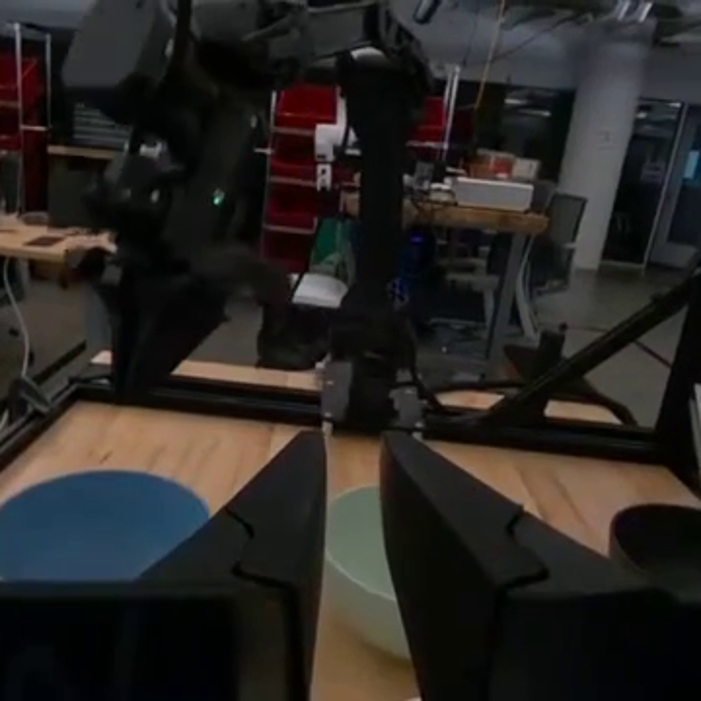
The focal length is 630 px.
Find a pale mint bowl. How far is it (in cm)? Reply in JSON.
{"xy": [361, 594], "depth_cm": 39.4}
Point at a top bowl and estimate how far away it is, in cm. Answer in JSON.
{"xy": [92, 524], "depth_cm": 48.0}
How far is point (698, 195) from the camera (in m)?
5.333
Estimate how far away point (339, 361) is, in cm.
76.7
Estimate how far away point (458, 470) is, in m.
0.087
